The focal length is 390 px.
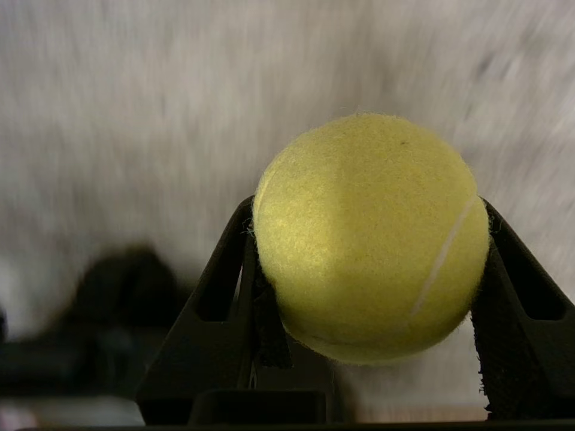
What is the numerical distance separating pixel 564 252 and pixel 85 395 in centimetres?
55.1

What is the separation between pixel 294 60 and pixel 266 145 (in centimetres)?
9.8

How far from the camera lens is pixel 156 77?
16.56 inches

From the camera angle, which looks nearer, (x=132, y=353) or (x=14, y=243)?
(x=132, y=353)

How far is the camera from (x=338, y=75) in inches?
15.29

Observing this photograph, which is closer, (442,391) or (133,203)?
(133,203)

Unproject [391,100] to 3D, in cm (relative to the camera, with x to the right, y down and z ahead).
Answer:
(10.6, -11.9, 39.4)

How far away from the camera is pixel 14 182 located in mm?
529

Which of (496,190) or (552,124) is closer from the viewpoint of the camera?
(552,124)

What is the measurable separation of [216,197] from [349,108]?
198mm

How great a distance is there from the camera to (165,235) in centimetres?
54.3

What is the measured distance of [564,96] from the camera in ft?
1.191

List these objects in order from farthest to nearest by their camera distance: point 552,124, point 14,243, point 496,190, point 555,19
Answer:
point 14,243 → point 496,190 → point 552,124 → point 555,19

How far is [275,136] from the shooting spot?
0.437 meters

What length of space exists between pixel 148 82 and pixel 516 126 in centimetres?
38.8

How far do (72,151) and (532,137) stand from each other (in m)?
0.522

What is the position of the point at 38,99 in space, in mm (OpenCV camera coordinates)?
(-273, -128, 456)

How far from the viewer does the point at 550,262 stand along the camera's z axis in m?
0.475

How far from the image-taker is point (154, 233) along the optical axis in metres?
0.543

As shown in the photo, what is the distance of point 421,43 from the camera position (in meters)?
0.359

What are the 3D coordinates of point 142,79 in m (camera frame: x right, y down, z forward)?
(-0.151, -0.143, 0.424)

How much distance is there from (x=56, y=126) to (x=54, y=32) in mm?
107

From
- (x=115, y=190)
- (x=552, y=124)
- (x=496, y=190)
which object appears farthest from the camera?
(x=115, y=190)
